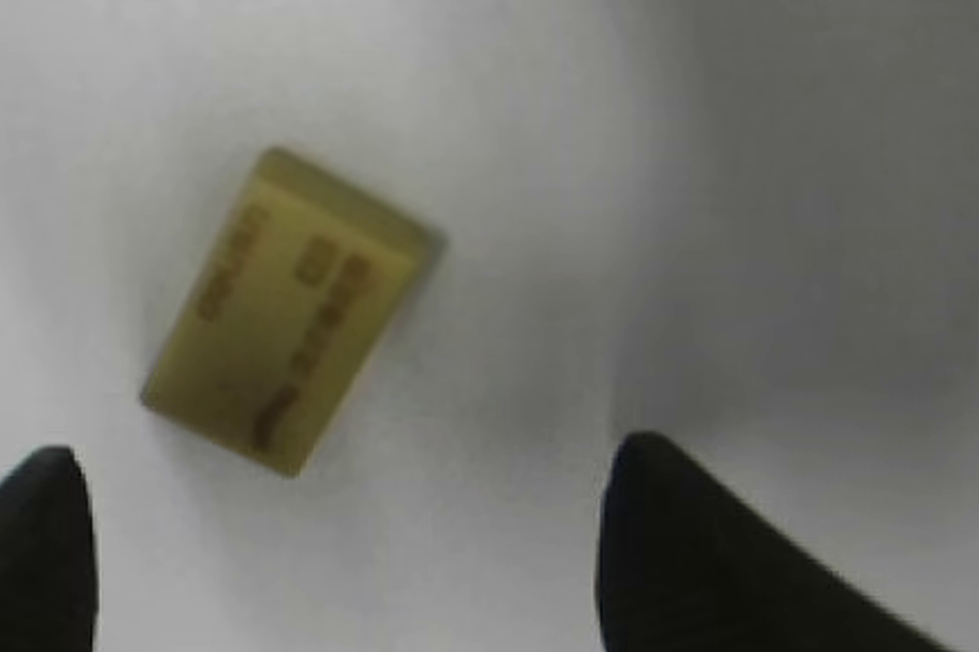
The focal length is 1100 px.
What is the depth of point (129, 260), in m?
0.12
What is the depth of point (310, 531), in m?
0.13
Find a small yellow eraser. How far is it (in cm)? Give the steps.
Location: (292, 305)
Opposite edges: (223, 448), (358, 188)
Apparent span = √((358 - 223)² + (448 - 188)²) = 293 px
Actual span ≈ 3.3 cm
Depth = focal length · actual span / apparent span = 1100 · 3.3 / 293 = 12.4 cm
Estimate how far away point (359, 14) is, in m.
0.11
